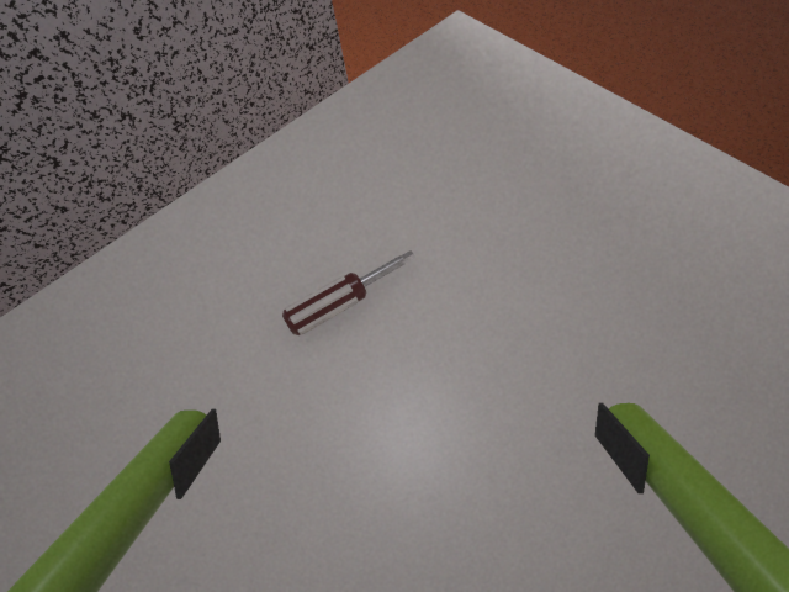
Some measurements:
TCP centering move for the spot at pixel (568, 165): 15.8 cm to the right / 7.5 cm up.
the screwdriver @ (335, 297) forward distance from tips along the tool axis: 21.6 cm.
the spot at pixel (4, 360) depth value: 36.3 cm.
